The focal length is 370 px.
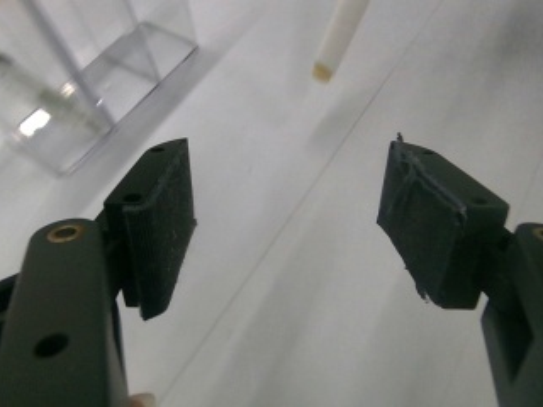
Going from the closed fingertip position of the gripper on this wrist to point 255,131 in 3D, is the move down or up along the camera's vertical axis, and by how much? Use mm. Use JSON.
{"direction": "up", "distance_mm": 37}

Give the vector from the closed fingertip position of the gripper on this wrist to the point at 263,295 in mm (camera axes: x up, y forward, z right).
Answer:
(-46, 59, -6)

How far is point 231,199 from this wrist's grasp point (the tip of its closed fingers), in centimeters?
8.7

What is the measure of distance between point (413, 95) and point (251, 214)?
0.395ft

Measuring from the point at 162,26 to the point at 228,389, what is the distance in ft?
0.639

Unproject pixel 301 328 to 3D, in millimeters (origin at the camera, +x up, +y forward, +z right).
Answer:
(-54, 160, 13)

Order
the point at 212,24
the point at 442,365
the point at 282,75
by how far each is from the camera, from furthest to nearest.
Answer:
1. the point at 212,24
2. the point at 282,75
3. the point at 442,365

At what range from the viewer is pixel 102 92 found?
19.8 cm

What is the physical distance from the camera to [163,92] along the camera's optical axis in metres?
0.231

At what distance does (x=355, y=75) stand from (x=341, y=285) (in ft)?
0.438

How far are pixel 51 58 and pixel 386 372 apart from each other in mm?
200

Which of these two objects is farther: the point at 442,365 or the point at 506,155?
the point at 506,155

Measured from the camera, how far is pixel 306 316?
0.162 metres

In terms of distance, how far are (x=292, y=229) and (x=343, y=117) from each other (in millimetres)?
77

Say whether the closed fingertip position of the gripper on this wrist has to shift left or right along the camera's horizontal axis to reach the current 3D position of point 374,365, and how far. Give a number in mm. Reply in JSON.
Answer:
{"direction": "right", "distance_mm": 40}

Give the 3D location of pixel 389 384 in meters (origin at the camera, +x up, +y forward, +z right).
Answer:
(-0.072, 0.148, 0.047)

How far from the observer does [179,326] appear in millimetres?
162

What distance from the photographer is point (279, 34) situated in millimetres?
251

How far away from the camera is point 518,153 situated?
0.196 metres

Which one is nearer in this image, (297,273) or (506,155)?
(297,273)

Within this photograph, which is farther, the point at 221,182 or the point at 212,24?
the point at 212,24

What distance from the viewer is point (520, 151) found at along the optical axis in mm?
196

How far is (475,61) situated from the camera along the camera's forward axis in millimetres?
229

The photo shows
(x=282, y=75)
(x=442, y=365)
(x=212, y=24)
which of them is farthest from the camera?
(x=212, y=24)

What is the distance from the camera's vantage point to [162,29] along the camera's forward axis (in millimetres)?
213

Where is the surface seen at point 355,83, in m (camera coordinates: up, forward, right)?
(0.073, 0.226, 0.051)

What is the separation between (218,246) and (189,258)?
0.049 ft
